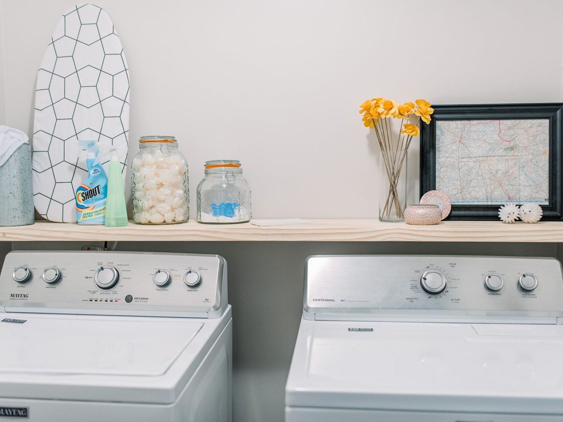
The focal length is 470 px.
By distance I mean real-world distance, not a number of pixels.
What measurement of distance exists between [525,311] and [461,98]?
0.72m

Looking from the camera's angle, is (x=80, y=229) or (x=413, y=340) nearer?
(x=413, y=340)

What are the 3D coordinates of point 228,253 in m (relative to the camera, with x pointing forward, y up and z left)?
(1.71, -0.15, 0.19)

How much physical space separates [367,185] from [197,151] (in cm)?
61

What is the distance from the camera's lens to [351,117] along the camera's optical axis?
5.29ft

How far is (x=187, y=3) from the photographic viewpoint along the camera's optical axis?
165 centimetres

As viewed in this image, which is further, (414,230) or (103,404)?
(414,230)

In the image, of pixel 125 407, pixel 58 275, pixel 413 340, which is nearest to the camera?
pixel 125 407

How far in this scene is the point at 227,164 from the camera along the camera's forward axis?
1.52 m

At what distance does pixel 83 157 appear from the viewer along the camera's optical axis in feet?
5.38

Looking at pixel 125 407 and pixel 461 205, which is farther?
pixel 461 205

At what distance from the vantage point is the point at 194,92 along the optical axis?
5.47 ft

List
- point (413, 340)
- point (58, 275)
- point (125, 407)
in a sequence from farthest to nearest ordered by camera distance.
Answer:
point (58, 275), point (413, 340), point (125, 407)

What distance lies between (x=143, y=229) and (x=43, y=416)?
1.87ft

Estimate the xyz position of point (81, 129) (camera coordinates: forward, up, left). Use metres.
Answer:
(1.64, 0.28, 0.70)

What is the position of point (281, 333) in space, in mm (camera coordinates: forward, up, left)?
(1712, -451, 0)

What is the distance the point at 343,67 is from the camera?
161 centimetres

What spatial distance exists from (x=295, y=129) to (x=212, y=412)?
3.09ft

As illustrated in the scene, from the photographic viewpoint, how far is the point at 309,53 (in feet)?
5.30

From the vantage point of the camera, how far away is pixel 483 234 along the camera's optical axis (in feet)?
4.34

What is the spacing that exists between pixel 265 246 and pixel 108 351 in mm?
696

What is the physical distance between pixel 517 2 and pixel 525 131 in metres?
0.44

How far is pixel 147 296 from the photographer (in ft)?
4.52
